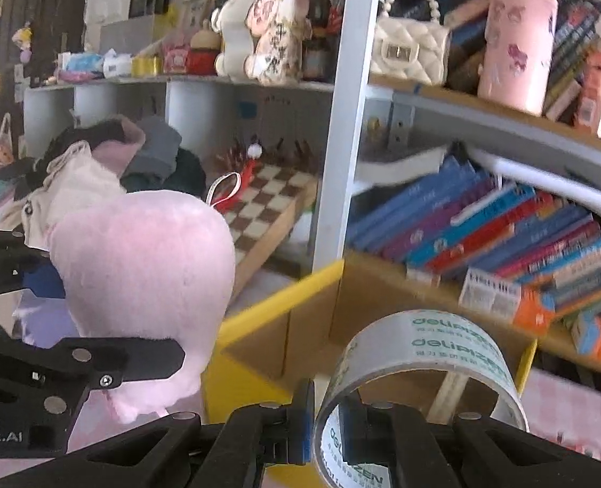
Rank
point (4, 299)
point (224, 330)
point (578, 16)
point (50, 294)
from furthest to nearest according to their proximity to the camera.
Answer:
point (4, 299) → point (578, 16) → point (224, 330) → point (50, 294)

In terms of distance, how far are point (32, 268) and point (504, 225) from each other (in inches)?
22.47

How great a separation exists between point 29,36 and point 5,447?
2.074 m

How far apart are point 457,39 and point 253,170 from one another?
1.292 ft

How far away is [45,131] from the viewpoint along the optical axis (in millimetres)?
1154

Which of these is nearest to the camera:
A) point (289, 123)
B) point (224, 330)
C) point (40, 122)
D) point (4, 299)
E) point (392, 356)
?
point (392, 356)

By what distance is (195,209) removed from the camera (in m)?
0.160

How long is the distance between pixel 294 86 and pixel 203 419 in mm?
506

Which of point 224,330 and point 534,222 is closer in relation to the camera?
point 224,330

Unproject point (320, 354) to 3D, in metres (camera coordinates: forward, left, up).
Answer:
(0.479, -0.025, -0.136)

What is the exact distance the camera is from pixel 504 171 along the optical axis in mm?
404

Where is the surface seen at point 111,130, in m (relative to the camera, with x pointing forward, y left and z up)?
(0.659, 0.348, 0.217)

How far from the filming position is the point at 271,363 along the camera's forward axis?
1.312 feet

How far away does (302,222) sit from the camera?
0.686 meters

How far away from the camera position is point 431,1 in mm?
446

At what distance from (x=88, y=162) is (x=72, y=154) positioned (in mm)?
49

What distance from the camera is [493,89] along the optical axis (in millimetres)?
421

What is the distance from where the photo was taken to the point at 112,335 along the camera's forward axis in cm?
14.5

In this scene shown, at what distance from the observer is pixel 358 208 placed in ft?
2.165

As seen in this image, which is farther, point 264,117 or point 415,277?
point 264,117

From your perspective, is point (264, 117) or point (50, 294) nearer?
point (50, 294)

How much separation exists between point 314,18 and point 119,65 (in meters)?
0.499

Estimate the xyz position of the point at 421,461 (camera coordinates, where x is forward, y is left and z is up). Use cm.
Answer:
(6.2, -2.2, -3.9)
